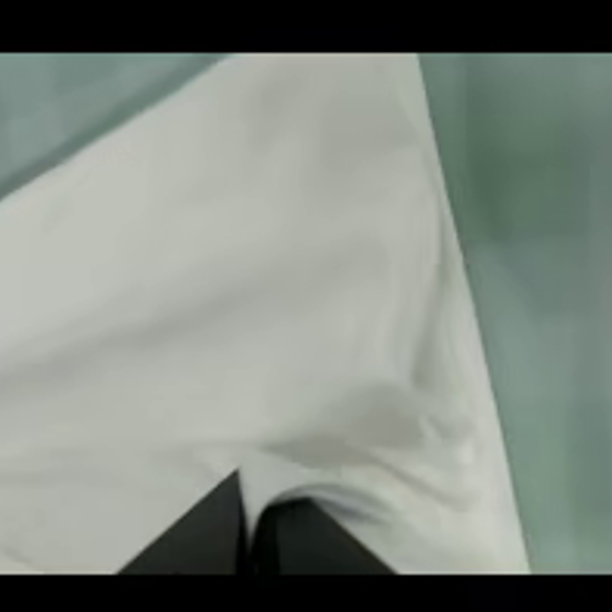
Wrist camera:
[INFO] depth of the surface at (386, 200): 21.7 centimeters
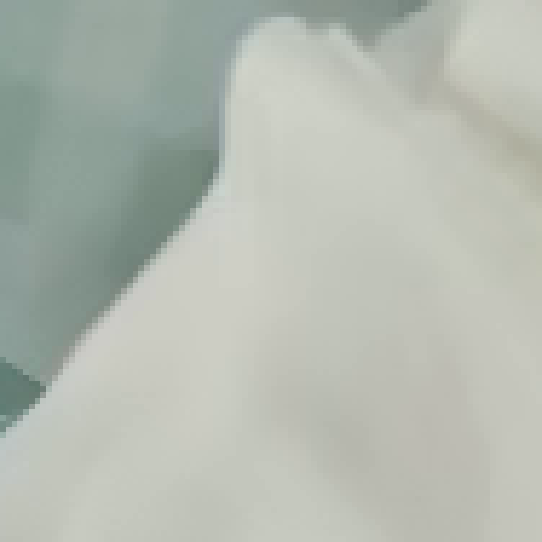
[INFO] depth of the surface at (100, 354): 35.6 centimeters
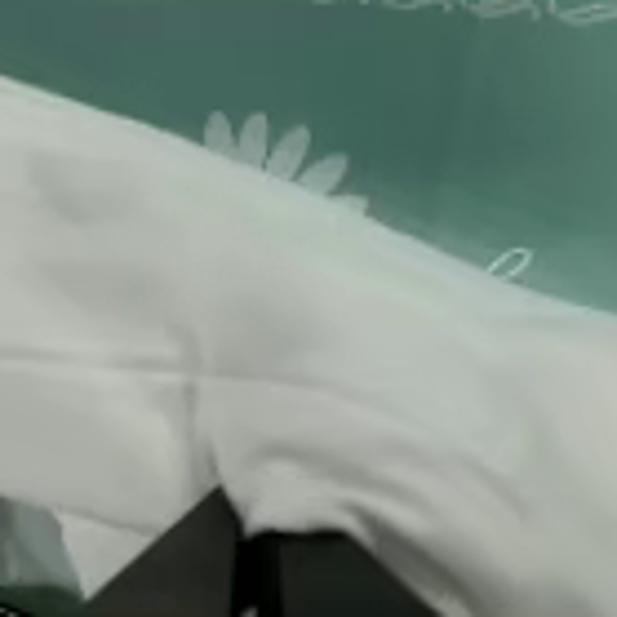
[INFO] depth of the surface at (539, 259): 40.4 centimeters
